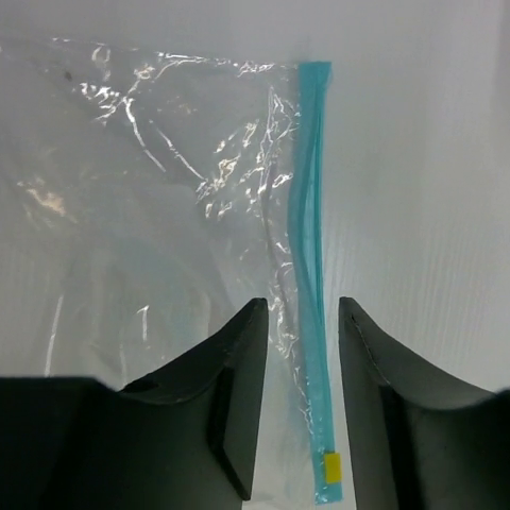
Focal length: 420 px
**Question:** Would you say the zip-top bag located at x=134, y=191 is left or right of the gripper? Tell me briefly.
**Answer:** The lateral correction needed for the zip-top bag located at x=134, y=191 is to the left.

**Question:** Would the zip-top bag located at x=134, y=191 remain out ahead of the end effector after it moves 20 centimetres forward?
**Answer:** Nope.

